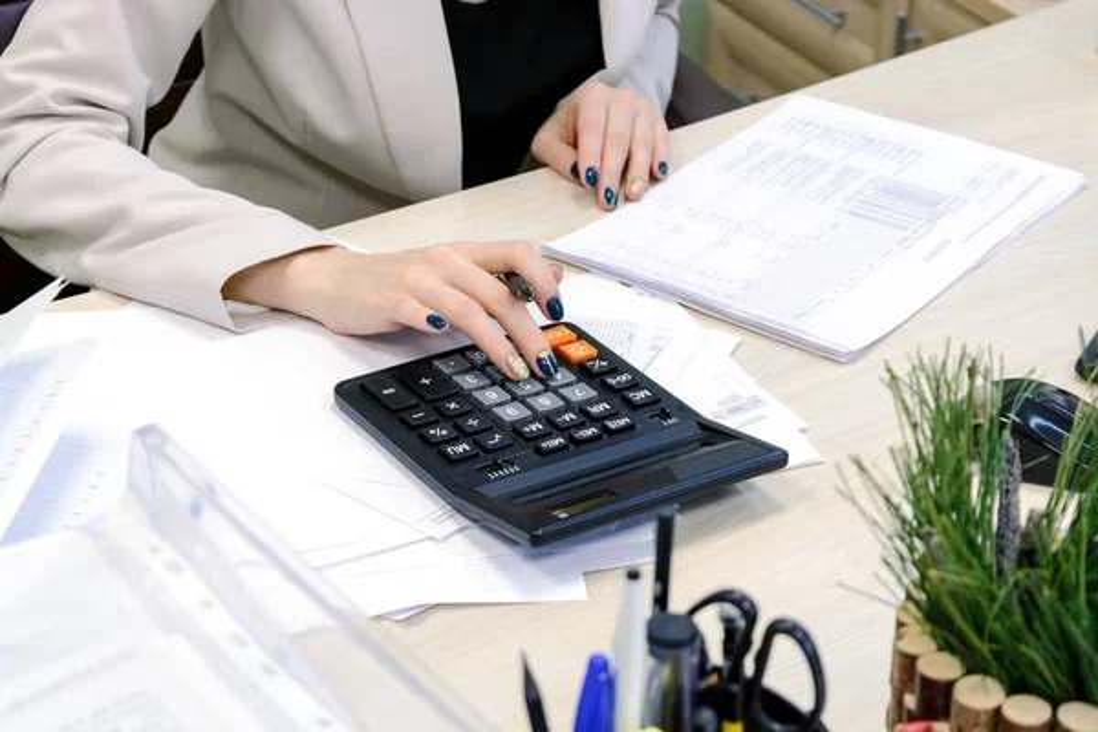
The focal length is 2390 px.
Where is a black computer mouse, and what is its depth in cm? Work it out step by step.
Location: (1040, 425)
Edges: (1029, 379), (1054, 480)
Size in pixels = sqrt((1054 - 1029)^2 + (480 - 379)^2) = 104 px
True size: about 5.5 cm
Distance = focal length * true size / size in pixels = 2390 * 5.5 / 104 = 126.4 cm
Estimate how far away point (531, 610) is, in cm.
118.6
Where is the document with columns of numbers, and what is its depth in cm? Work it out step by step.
Location: (824, 226)
Edges: (549, 251), (1084, 185)
Size in pixels = sqrt((1084 - 549)^2 + (251 - 185)^2) = 539 px
True size: about 34.5 cm
Distance = focal length * true size / size in pixels = 2390 * 34.5 / 539 = 153.0 cm
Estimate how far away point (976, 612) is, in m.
0.964
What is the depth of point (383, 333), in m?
1.413
